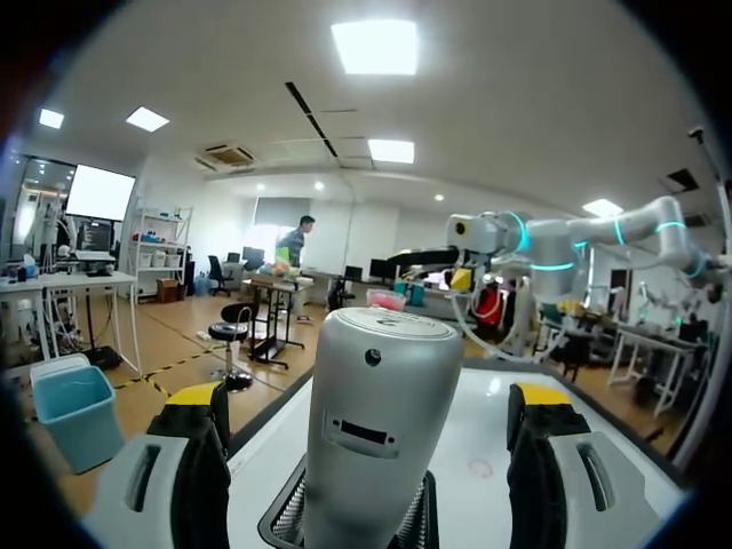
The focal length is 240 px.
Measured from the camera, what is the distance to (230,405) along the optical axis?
4.154 ft

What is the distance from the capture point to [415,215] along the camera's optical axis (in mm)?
4864

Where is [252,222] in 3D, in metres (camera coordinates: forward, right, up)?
(5.104, -2.822, 1.430)

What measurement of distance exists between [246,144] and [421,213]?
141.66 inches

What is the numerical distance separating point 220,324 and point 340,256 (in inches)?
138.95

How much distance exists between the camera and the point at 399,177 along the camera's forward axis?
12.060 feet

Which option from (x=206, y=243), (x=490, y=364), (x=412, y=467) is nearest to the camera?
(x=412, y=467)

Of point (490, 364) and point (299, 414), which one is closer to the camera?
point (299, 414)

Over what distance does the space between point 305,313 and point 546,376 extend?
4369mm

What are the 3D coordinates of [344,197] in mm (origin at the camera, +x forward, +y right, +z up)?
(4872, -568, 1809)

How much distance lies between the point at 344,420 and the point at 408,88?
243.0 centimetres

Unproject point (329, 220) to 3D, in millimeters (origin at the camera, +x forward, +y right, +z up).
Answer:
(4907, -875, 1315)

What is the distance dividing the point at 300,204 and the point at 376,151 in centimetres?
252.1

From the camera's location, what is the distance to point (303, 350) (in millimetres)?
2597

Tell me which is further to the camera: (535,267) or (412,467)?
(535,267)

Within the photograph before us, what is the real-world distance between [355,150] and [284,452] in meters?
3.551

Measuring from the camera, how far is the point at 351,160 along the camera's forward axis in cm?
345.7

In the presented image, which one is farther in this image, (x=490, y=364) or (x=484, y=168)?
(x=484, y=168)

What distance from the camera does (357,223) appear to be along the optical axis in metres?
4.896

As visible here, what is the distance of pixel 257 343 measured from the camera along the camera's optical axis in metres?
2.188

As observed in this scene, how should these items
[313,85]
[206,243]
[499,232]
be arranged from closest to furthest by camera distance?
[499,232] < [313,85] < [206,243]

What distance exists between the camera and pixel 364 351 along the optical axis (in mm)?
60

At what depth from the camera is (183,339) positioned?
1980mm
